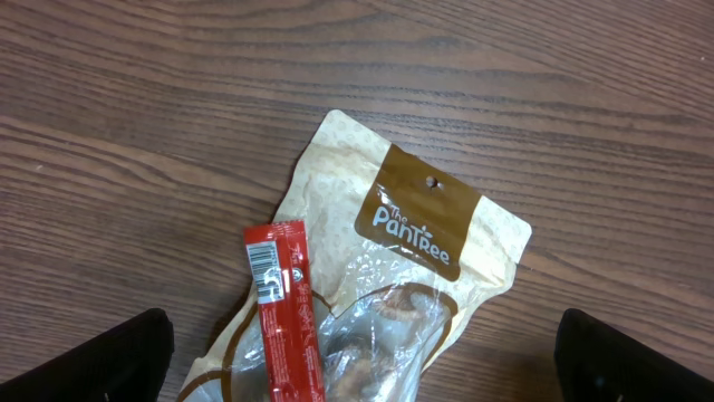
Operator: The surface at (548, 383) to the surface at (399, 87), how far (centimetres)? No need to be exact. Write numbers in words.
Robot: twenty-three centimetres
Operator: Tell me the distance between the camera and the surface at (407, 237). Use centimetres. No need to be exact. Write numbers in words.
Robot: twenty-one centimetres
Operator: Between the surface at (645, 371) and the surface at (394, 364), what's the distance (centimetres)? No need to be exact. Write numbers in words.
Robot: seventeen centimetres
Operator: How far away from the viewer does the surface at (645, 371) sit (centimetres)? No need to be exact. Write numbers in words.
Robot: six centimetres
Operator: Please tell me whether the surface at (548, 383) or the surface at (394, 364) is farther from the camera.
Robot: the surface at (548, 383)
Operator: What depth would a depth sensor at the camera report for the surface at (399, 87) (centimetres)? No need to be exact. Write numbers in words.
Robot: twenty-three centimetres
